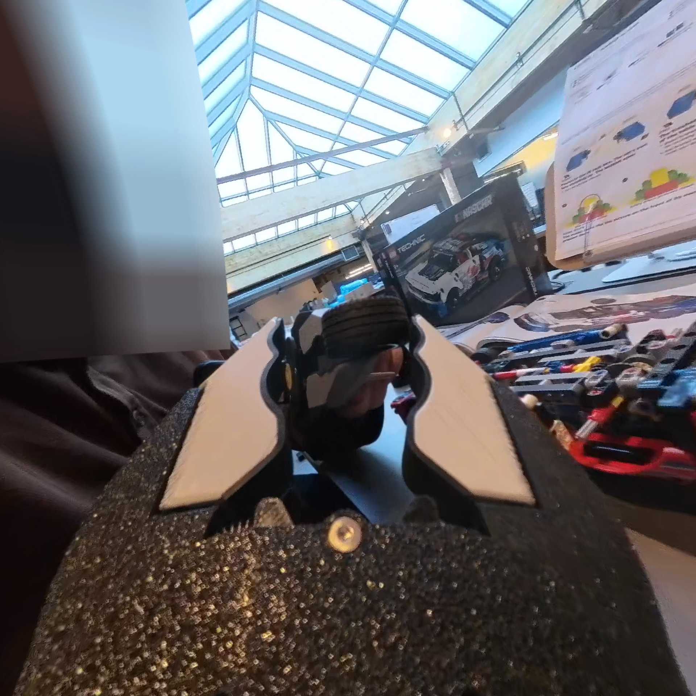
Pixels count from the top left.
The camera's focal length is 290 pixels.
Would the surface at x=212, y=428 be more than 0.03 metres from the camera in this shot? Yes.
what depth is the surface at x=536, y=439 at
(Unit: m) 0.075 metres.
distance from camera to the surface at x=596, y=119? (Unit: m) 0.517 metres.
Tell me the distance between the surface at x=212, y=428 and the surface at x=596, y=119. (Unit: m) 0.776 metres.
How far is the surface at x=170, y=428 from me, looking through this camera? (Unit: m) 0.076 metres.
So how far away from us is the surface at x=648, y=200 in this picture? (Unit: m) 0.445 metres.
